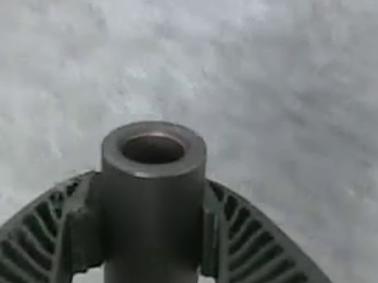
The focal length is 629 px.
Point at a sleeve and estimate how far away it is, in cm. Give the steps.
Location: (151, 217)
Edges: (99, 221), (203, 229)
Apparent size = sqrt((203 - 99)^2 + (229 - 221)^2) = 104 px
Real size ≈ 2.1 cm
Distance = focal length * real size / apparent size = 629 * 2.1 / 104 = 12.7 cm
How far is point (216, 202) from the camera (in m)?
0.12
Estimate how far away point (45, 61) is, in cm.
27.5
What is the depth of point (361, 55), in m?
0.29
